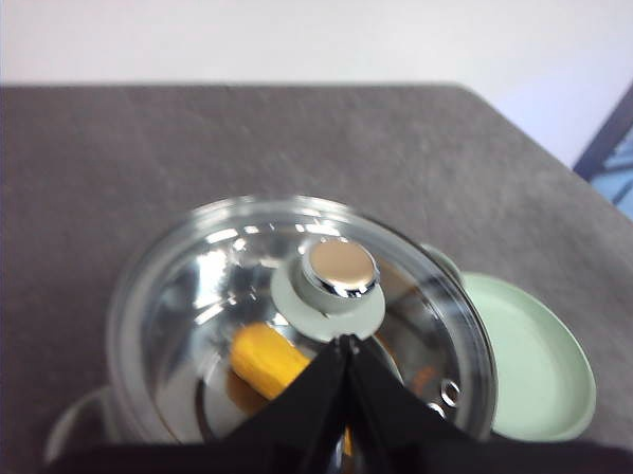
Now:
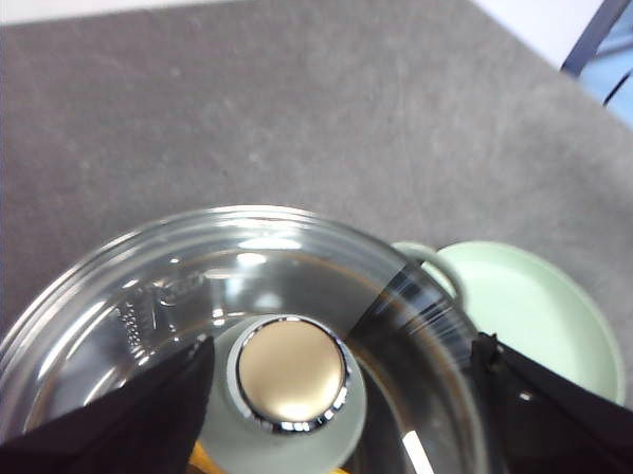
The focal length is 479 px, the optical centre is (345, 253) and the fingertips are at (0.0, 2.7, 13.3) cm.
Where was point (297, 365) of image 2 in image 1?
[344, 263]
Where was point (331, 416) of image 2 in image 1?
[364, 293]
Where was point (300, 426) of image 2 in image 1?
[344, 293]
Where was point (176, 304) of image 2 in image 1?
[243, 269]
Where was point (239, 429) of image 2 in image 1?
[301, 304]
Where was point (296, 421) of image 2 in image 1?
[343, 289]
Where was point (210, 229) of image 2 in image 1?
[276, 210]
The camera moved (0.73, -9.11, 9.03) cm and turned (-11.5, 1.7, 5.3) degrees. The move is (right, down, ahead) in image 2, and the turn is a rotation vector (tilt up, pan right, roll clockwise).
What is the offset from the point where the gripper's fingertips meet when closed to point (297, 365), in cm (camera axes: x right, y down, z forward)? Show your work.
In image 1: (344, 263)
Lens distortion: small
With the camera's turn undone = (344, 263) rotated by (11.5, -1.7, -5.3) degrees = (326, 167)
Disparity in y = 167 - 365 = -198 px
Pixels from centre = 167 - 253 = -86 px
Depth = (focal length · move down - pixels from centre · move ahead) / disparity = (479 · (-9.11) - (-86) · 9.03) / (-198) = (-4363.69 - (-776.58)) / (-198) = -3587.11 / (-198) = 18.1 cm
Right of the camera = (x - centre x) · depth / focal length = (297 - 345) · 18.1 / 479 = -1.8 cm
Down from the camera = (y - centre y) · depth / focal length = (365 - 253) · 18.1 / 479 = 4.2 cm
Offset = (right, down, depth) - fingertips = (-1.8, 4.2, 18.1) - (0.0, 2.7, 13.3) = (-1.8, 1.5, 4.8) cm
Between the fingers? no
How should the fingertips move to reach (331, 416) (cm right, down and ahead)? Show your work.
In image 1: (364, 293)
Lens distortion: small
With the camera's turn undone = (364, 293) rotated by (11.5, -1.7, -5.3) degrees = (349, 195)
Disparity in y = 195 - 416 = -221 px
Pixels from centre = 195 - 253 = -58 px
Depth = (focal length · move down - pixels from centre · move ahead) / disparity = (479 · (-9.11) - (-58) · 9.03) / (-221) = (-4363.69 - (-523.74)) / (-221) = -3839.95 / (-221) = 17.4 cm
Right of the camera = (x - centre x) · depth / focal length = (331 - 345) · 17.4 / 479 = -0.5 cm
Down from the camera = (y - centre y) · depth / focal length = (416 - 253) · 17.4 / 479 = 5.9 cm
Offset = (right, down, depth) - fingertips = (-0.5, 5.9, 17.4) - (0.0, 2.7, 13.3) = (-0.5, 3.2, 4.1) cm
Between the fingers? no
